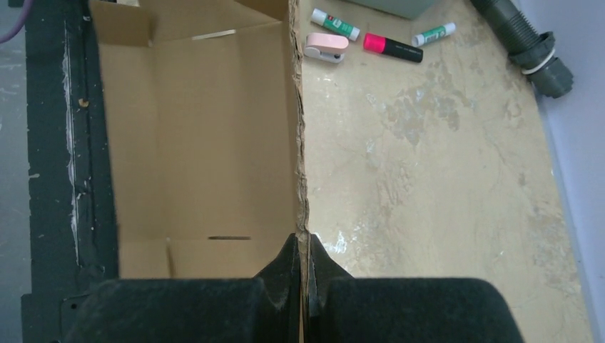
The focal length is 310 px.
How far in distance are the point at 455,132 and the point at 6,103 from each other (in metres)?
0.661

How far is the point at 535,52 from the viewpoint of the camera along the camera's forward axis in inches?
20.64

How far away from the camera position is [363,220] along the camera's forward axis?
1.558 ft

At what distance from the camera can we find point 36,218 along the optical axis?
1.265 feet

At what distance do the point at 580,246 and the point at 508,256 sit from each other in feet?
0.525

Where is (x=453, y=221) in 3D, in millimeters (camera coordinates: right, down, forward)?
(238, 77, 504)

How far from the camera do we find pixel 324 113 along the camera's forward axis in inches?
19.25

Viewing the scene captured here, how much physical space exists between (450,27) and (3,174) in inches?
27.66

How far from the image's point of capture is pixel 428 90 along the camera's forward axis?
532 mm

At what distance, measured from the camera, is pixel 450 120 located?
531 millimetres

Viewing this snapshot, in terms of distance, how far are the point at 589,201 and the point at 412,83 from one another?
0.380 meters

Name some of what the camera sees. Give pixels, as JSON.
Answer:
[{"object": "paper box", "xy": [207, 143]}]

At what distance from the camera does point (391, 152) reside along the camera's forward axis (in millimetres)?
501

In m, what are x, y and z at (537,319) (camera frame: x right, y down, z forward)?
(0.381, 0.239, 0.507)

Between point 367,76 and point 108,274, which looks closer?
point 108,274

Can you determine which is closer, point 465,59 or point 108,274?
point 108,274

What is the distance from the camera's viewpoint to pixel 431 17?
1.824 feet

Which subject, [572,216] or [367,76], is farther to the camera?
[572,216]
